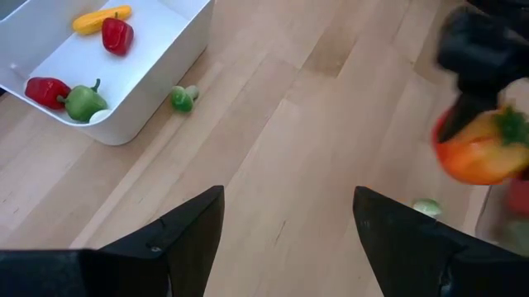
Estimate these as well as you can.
<question>Compared with panning right, does panning the camera left carry more or less chance of the yellow pepper at (87, 25) blocking the middle of the view?
A. less
B. more</question>
<answer>B.</answer>
<question>If the picture stays fixed, which way must the frame move to put the white bin at (45, 50) in the centre, right or left?
A. left
B. right</question>
<answer>A.</answer>
